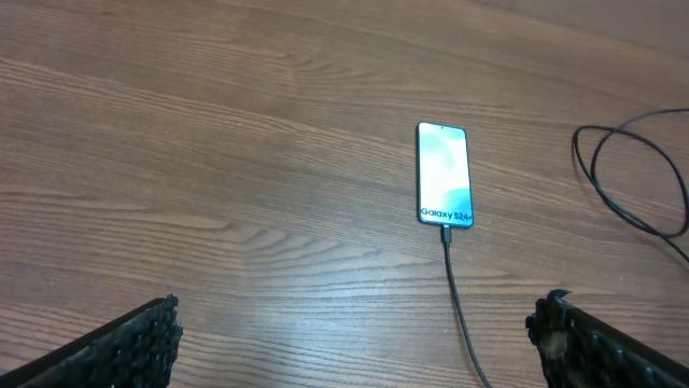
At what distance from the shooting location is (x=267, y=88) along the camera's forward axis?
1.649ft

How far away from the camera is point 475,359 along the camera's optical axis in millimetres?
394

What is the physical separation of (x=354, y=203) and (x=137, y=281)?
26.0cm

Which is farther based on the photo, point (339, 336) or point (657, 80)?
point (657, 80)

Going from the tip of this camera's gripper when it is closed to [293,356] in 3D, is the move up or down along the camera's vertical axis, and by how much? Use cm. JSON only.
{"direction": "down", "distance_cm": 13.6}

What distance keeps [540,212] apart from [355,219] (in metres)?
0.273

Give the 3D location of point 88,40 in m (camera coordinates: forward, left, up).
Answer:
(0.483, 0.358, 0.215)

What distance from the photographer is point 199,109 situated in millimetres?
469

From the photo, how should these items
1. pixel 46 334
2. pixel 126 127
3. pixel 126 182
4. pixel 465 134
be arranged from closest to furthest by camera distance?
1. pixel 46 334
2. pixel 126 182
3. pixel 126 127
4. pixel 465 134

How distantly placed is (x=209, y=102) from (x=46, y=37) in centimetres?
24.0

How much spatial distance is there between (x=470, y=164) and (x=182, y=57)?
44.5cm

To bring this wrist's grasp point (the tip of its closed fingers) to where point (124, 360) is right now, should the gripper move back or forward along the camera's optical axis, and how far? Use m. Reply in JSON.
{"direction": "back", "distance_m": 0.021}

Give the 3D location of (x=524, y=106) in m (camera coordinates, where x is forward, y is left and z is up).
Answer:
(0.582, -0.300, 0.148)

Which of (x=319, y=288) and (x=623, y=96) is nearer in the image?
(x=319, y=288)

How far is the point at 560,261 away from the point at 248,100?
1.581 ft

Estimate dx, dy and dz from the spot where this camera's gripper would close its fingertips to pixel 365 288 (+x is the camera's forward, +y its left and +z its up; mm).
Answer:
(314, -24, -75)

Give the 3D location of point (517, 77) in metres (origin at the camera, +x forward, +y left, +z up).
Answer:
(0.608, -0.301, 0.206)

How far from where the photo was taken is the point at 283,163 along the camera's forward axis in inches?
18.01

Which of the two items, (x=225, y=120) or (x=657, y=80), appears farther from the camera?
(x=657, y=80)

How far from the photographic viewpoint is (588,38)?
2.273 feet

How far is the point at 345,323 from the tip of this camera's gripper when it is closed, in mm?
313

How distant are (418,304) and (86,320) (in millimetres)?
351

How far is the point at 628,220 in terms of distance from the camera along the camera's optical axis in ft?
1.708

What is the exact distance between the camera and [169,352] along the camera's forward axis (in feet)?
0.296

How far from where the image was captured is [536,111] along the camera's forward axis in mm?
581

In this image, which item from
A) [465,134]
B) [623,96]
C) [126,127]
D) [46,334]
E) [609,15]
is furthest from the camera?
[609,15]

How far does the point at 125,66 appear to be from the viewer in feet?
1.563
